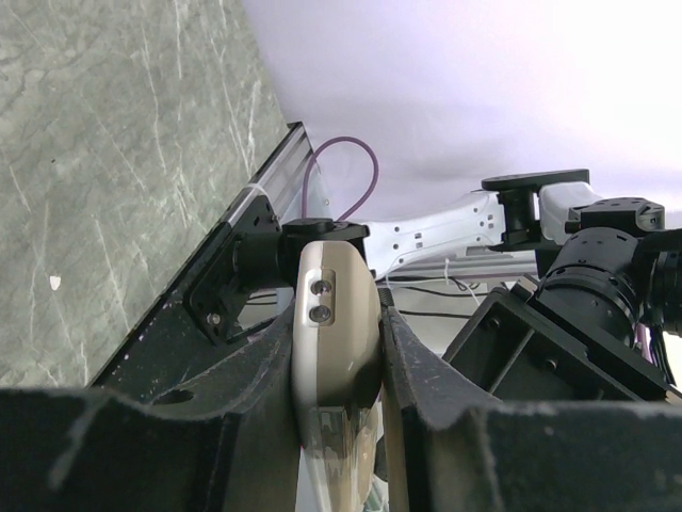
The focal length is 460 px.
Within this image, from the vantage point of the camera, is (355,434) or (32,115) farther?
(32,115)

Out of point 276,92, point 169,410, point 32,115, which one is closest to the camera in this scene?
point 169,410

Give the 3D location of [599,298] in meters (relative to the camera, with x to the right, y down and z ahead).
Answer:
(0.137, 0.022, 0.234)

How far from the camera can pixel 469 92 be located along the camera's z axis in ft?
2.093

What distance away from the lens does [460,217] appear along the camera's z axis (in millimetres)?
515

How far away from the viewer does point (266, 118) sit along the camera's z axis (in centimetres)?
63.2

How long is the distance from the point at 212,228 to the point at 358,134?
30.9 centimetres

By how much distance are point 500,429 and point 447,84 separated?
2.199 feet

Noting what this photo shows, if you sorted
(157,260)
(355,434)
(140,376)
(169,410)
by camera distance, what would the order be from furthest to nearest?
(157,260), (140,376), (355,434), (169,410)

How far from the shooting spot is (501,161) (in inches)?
27.64

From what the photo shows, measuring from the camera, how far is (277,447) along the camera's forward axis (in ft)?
0.292

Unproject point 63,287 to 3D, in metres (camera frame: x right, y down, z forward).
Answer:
(-0.195, 0.022, 0.333)

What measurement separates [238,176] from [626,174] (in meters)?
0.577

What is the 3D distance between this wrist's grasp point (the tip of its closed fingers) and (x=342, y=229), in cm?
30.3

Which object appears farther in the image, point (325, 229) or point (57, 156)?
point (325, 229)

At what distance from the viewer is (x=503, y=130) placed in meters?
0.668

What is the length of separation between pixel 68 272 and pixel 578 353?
333 mm

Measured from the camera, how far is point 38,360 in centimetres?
31.3

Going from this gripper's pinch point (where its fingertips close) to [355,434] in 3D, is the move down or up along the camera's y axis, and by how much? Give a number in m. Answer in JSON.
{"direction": "down", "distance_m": 0.026}

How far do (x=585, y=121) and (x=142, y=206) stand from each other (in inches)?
23.25

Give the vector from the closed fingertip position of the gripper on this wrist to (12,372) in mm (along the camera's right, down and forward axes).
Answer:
(-207, 55, 147)

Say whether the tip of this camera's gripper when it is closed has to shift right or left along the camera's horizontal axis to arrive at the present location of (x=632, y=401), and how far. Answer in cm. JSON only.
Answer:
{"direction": "right", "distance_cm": 11.9}

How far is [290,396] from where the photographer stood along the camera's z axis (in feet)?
0.336

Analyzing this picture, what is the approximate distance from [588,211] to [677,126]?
0.465m

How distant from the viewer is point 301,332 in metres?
0.110

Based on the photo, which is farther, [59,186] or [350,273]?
[59,186]

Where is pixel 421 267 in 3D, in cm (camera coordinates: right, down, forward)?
(14.4, 2.0, 81.1)
